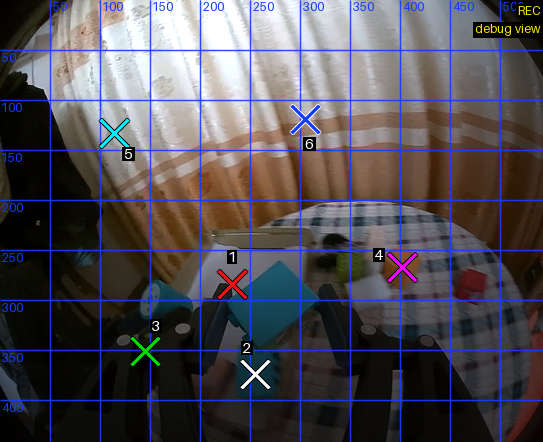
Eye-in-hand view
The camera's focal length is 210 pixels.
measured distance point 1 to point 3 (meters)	0.266
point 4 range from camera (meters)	0.228
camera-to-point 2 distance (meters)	0.176
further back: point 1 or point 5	point 5
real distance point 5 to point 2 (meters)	0.937
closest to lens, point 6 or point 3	point 3
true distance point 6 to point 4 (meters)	0.344
